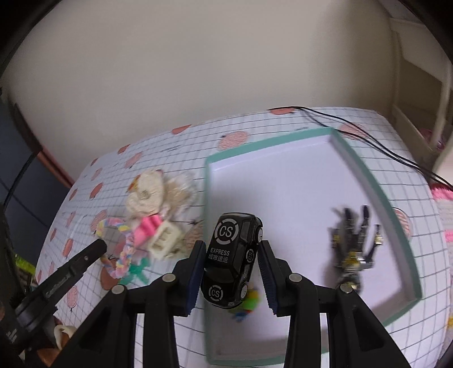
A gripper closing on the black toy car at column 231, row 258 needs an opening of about 3.3 centimeters.
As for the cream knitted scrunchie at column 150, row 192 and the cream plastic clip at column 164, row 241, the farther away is the cream knitted scrunchie.
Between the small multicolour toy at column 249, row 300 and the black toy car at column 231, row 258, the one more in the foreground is the black toy car.
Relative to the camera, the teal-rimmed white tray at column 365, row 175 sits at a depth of 18.2 centimeters.
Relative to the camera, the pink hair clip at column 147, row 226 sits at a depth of 21.4 centimeters.
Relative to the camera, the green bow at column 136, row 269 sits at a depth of 22.9 centimeters.
